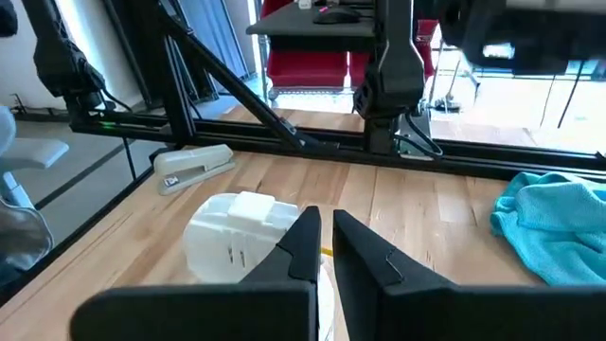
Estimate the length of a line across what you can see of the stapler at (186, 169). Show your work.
Actual size ≈ 10.9 cm
Endpoints: (160, 175), (231, 160)
Size in pixels = √((231 − 160)² + (175 − 160)²) = 73 px
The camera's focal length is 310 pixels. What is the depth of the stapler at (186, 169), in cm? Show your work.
Depth = focal length × actual size ÷ size in pixels = 310 × 10.9 ÷ 73 = 46.3 cm
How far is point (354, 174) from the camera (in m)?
0.476
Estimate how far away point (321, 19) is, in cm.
80.7
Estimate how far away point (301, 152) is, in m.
0.518
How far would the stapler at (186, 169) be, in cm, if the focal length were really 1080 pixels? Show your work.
Depth = focal length × actual size ÷ size in pixels = 1080 × 10.9 ÷ 73 = 161.3 cm
